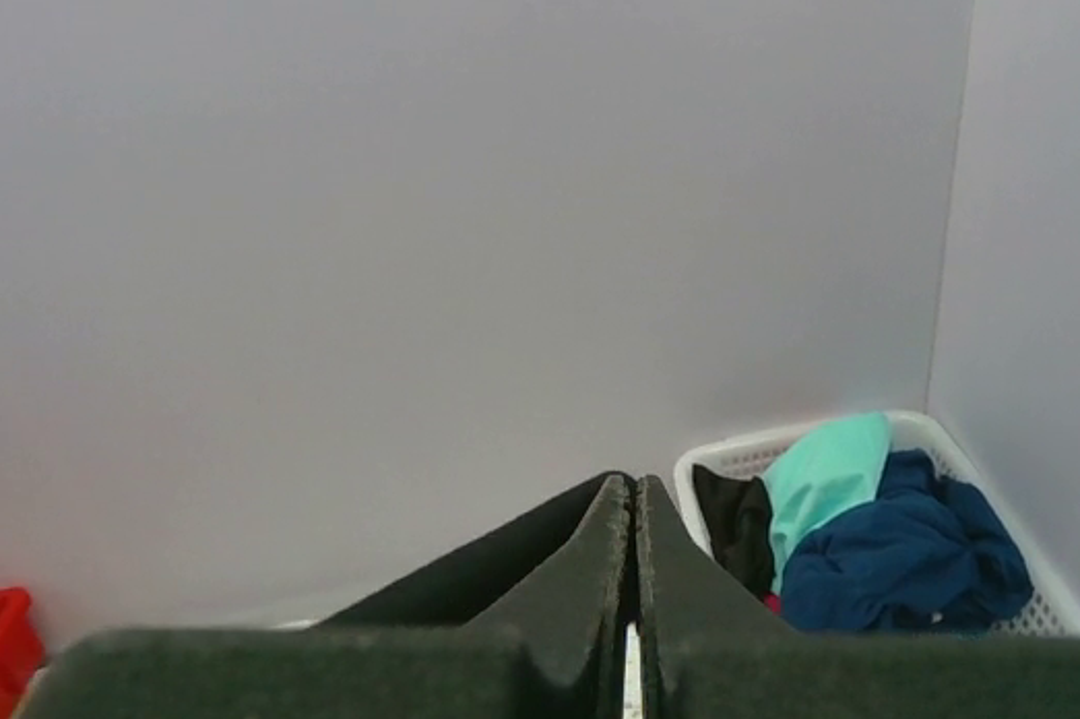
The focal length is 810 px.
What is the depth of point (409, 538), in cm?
81.5
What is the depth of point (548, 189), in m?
0.648
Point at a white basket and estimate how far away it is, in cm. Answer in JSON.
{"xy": [744, 457], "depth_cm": 79.7}
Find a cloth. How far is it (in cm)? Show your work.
Location: (922, 556)
Endpoints: (802, 541), (1012, 541)
Apparent span = 1012 - 802 = 210 px
Actual span ~ 17.1 cm
Depth = focal length * actual span / apparent span = 810 * 17.1 / 210 = 66.0 cm
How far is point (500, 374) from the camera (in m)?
0.730
